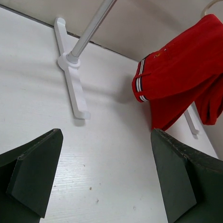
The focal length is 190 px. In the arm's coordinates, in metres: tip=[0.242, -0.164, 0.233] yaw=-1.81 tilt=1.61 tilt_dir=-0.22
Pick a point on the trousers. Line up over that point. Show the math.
Trousers: at (188, 66)
Spot straight below the gripper: (33, 203)
Offset right in the picture: about 0.222 m
Offset up in the picture: about 0.276 m
Picture right, in the arm's axes = (cos(yaw), sin(yaw)) = (cos(-1.81), sin(-1.81)) = (-0.237, -0.972)
Picture up, in the arm's axes = (-sin(yaw), cos(yaw)) = (0.972, -0.237)
Move = offset right * picture right + offset up * picture up = 0.222 * (-0.237, -0.972) + 0.276 * (0.972, -0.237) = (0.216, -0.281) m
New position = tip + move = (0.242, -0.164) + (0.216, -0.281) = (0.458, -0.445) m
Distance to move = sqrt(0.216^2 + (-0.281)^2) = 0.354 m
Lined up before moving (within 0.02 m)? 0.354 >= 0.02, so no
